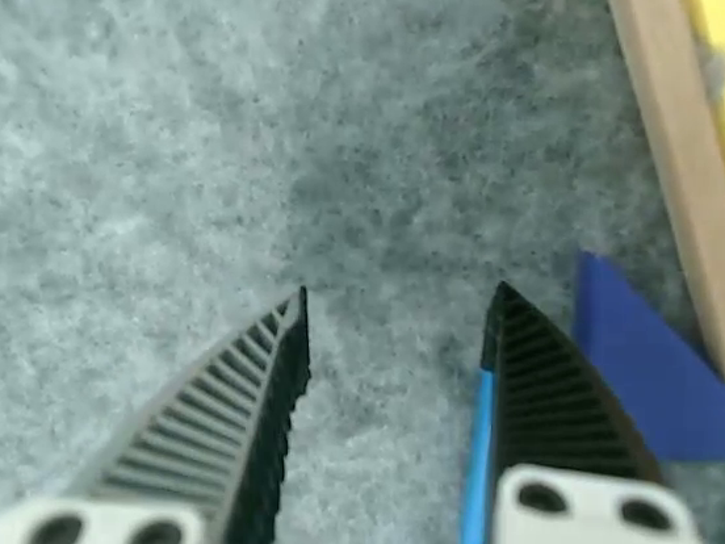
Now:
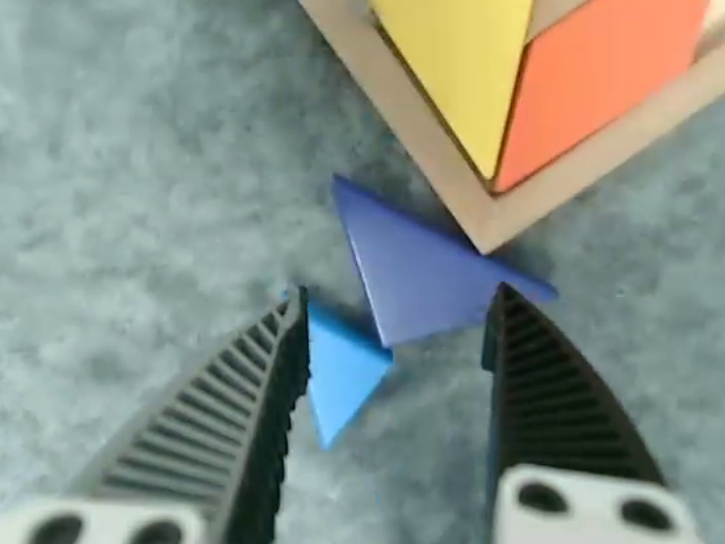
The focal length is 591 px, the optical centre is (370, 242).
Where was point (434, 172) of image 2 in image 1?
[714, 278]
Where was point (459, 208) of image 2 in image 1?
out of view
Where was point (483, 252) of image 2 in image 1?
out of view
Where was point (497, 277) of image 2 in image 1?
out of view
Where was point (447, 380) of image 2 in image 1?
hidden
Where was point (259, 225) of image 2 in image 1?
[482, 278]
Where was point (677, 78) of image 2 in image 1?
out of view
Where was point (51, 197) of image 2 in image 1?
[271, 183]
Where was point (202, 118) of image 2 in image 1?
[468, 149]
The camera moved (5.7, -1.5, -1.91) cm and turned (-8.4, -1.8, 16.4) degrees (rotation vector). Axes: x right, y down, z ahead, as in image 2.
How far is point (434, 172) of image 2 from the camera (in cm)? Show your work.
Match in image 1: (714, 278)
Lens distortion: small
Corrected for the turn = (714, 278) rotated by (8.4, 1.8, -16.4) degrees = (728, 87)
Disparity in x = 728 - 434 = 294 px
Pixels from centre = 728 - 370 = 358 px
Depth = (focal length · move right - pixels from centre · move ahead) / disparity = (591 · 5.7 - 358 · (-1.91)) / 294 = (3368.7 - (-683.78)) / 294 = 4052.48 / 294 = 13.8 cm
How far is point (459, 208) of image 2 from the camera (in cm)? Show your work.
Match in image 1: out of view, so can't triangulate
Depth ≈ 14.2 cm
